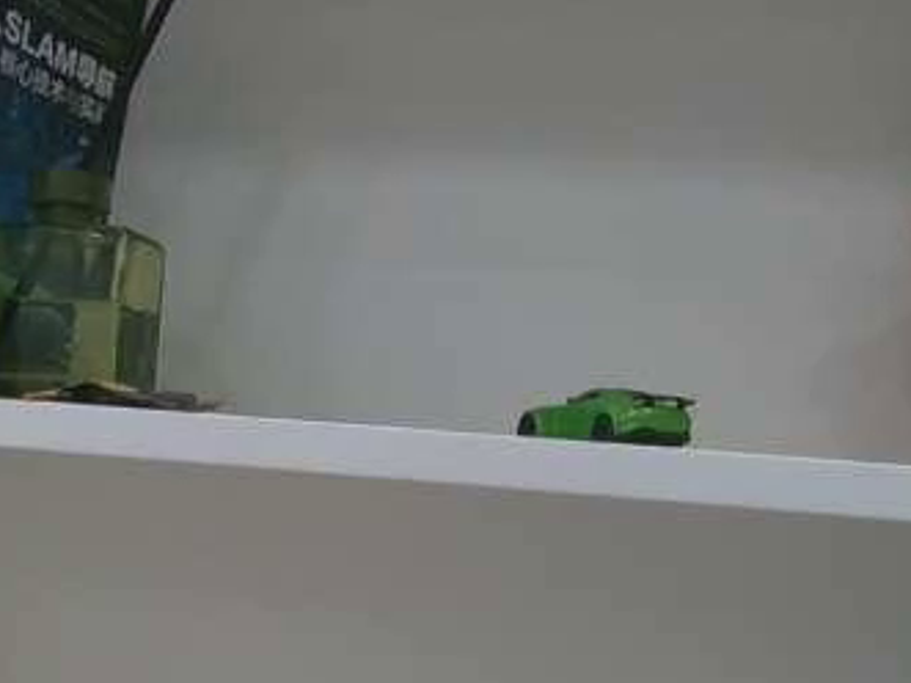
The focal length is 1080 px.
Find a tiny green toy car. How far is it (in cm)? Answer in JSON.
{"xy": [604, 411], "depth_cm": 42.1}
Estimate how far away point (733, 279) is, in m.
0.576
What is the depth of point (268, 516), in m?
0.629
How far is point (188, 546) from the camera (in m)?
0.639
